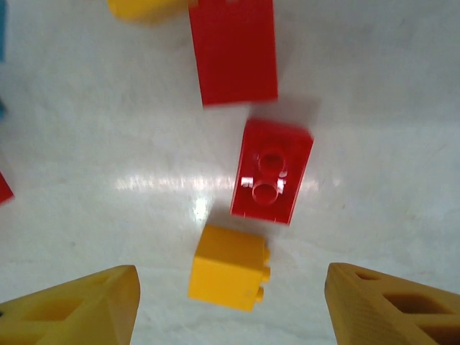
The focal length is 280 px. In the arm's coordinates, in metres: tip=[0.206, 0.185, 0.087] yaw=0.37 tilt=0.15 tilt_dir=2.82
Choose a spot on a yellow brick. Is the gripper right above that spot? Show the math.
Yellow brick: pixel (228, 268)
Where the gripper would land: (242, 202)
Gap right in the image ≈ -0.006 m
Gap up in the image ≈ -0.036 m
Image right, in the arm's axes = (cos(yaw), sin(yaw)) = (cos(0.37), sin(0.37)) = (0.932, 0.362)
Image up, in the arm's axes = (-sin(yaw), cos(yaw)) = (-0.362, 0.932)
Move = gap right × image right + gap up × image up = -0.006 × (0.932, 0.362) + (-0.036) × (-0.362, 0.932) = (0.007, -0.036) m
New position = tip + move = (0.206, 0.185) + (0.007, -0.036) = (0.213, 0.149) m
Distance to move = √(0.007² + (-0.036)²) = 0.037 m
Lined up (within 0.02 m)? 0.037 ≥ 0.02, so no
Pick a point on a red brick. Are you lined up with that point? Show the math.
Red brick: pixel (272, 172)
Where the gripper would land: (242, 202)
Gap right in the image ≈ 0.015 m
Gap up in the image ≈ 0.018 m
Image right, in the arm's axes = (cos(yaw), sin(yaw)) = (cos(0.37), sin(0.37)) = (0.932, 0.362)
Image up, in the arm's axes = (-sin(yaw), cos(yaw)) = (-0.362, 0.932)
Move = gap right × image right + gap up × image up = 0.015 × (0.932, 0.362) + 0.018 × (-0.362, 0.932) = (0.007, 0.022) m
New position = tip + move = (0.206, 0.185) + (0.007, 0.022) = (0.213, 0.207) m
Distance to move = √(0.007² + 0.022²) = 0.023 m
Lined up (within 0.02 m)? 0.023 ≥ 0.02, so no
